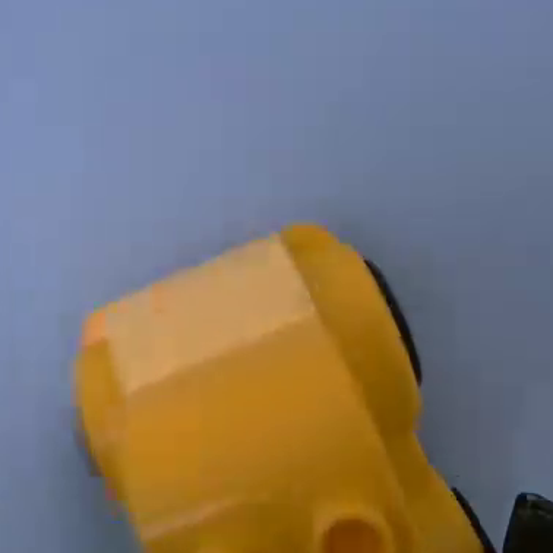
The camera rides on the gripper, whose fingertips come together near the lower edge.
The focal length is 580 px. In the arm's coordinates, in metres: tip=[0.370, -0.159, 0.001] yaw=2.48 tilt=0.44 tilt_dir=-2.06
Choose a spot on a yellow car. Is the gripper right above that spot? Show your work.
Yellow car: at (243, 436)
Spot straight below the gripper: (228, 530)
Offset right in the picture ≈ 0.004 m
Offset up in the picture ≈ 0.018 m
Picture right, in the arm's axes = (cos(yaw), sin(yaw)) = (cos(2.48), sin(2.48)) = (-0.789, 0.614)
Picture up, in the arm's axes = (-sin(yaw), cos(yaw)) = (-0.614, -0.789)
Move = offset right × picture right + offset up × picture up = 0.004 × (-0.789, 0.614) + 0.018 × (-0.614, -0.789) = (-0.014, -0.012) m
Target = tip + move = (0.370, -0.159) + (-0.014, -0.012) = (0.356, -0.171) m
Length of the move = √((-0.014)² + (-0.012)²) = 0.018 m
Lined up (within 0.02 m)? 0.018 < 0.02, so yes
